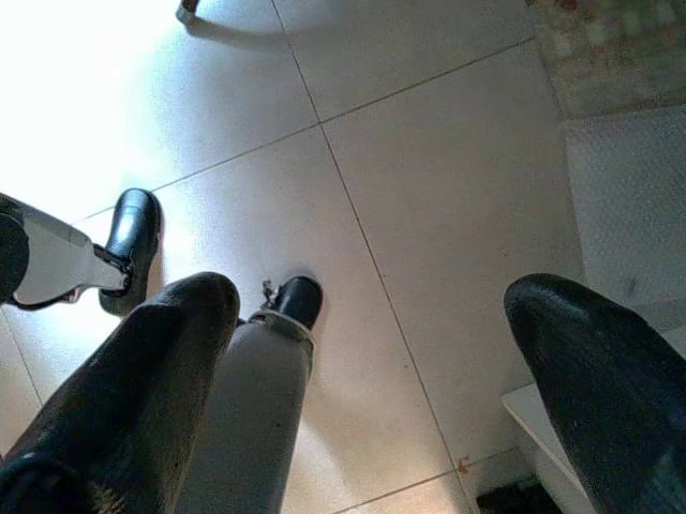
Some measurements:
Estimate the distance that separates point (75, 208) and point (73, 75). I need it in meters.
Close to 0.190 meters.

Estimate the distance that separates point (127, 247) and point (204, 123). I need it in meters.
Close to 0.208 meters.

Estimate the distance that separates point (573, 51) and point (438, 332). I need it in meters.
Close to 0.447 meters.

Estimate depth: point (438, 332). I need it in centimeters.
65.0 centimeters.

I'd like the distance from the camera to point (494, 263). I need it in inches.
Close to 25.1 inches.

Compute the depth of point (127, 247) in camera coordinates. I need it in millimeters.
The camera is 613 millimeters from point (127, 247).

